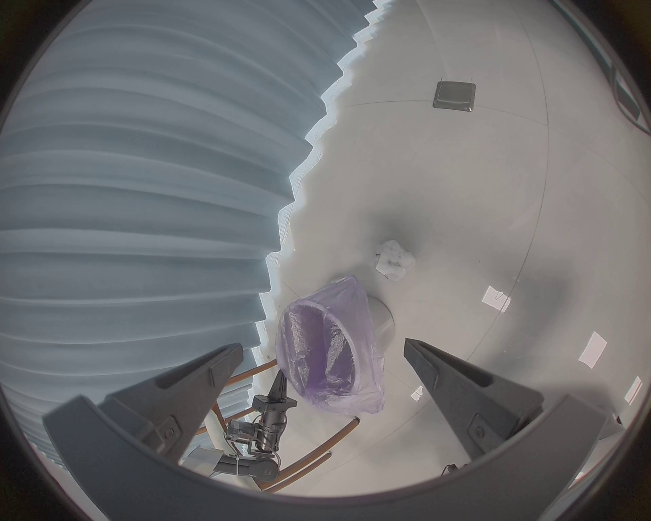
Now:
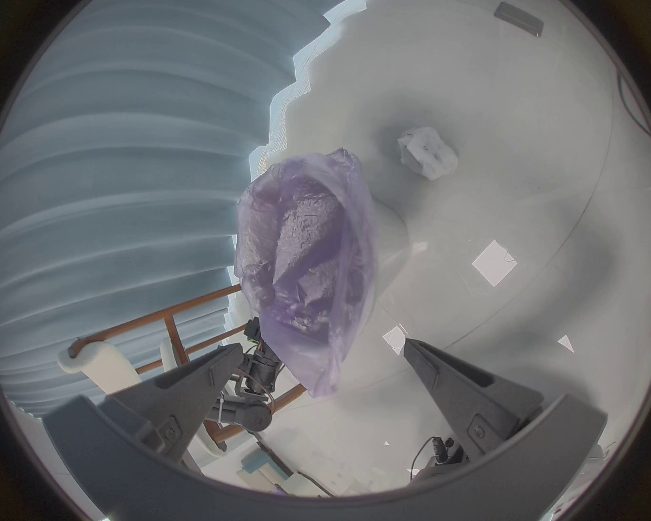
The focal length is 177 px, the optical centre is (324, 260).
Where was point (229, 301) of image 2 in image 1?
[253, 379]
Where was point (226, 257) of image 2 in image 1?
[251, 339]
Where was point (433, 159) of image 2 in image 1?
[395, 268]
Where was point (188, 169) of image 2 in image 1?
[221, 275]
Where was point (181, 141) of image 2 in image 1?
[213, 253]
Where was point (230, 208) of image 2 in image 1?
[253, 300]
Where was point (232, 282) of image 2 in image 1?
[257, 363]
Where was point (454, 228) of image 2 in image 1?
[422, 306]
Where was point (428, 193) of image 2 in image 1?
[400, 285]
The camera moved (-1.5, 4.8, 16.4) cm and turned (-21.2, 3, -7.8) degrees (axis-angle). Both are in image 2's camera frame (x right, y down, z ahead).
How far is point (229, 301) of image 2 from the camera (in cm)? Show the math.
In image 1: (253, 379)
Lens distortion: too large to triangulate
Depth by eye ≈ 103.3 cm
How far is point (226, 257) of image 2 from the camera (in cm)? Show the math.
In image 1: (251, 339)
Lens distortion: too large to triangulate
Depth by eye ≈ 76.4 cm
